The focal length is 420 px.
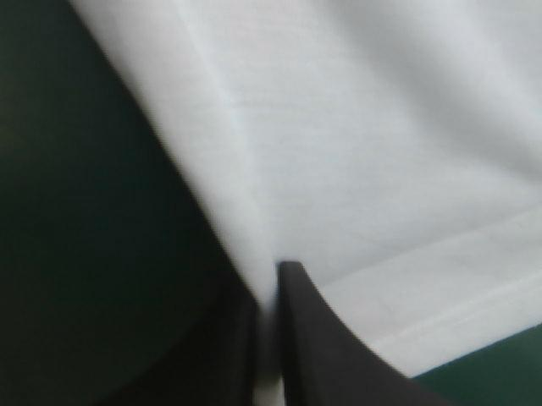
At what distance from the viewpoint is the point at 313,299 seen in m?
0.093

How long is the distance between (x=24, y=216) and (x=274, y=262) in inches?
2.52

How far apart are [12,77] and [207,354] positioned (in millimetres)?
68

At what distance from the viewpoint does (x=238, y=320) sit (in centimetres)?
8.5

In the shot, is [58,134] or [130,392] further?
[58,134]

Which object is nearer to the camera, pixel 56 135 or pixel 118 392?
pixel 118 392

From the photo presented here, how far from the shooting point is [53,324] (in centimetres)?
11.0

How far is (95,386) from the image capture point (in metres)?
0.120

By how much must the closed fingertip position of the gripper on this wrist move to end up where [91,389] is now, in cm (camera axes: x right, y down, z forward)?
(-5.2, 2.8, 0.1)

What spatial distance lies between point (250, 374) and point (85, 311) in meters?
0.050

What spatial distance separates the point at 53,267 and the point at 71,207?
0.017 meters

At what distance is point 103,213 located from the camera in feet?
0.336

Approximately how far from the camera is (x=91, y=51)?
0.292 ft

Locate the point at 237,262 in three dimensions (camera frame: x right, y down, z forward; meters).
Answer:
(-0.008, 0.022, 0.114)

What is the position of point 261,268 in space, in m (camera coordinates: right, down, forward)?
(-0.002, 0.023, 0.112)

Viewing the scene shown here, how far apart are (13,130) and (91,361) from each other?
6.6 cm

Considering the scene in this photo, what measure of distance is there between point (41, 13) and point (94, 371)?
0.094m

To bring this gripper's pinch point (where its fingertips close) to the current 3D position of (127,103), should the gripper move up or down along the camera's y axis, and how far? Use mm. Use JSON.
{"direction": "up", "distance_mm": 49}

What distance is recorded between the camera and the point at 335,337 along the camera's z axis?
0.079 meters

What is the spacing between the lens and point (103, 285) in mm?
110

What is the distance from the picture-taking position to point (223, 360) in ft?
0.232

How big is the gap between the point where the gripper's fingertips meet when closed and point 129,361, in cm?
4.5

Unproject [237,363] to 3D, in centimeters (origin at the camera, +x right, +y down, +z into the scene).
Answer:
(-0.5, 3.0, 7.0)
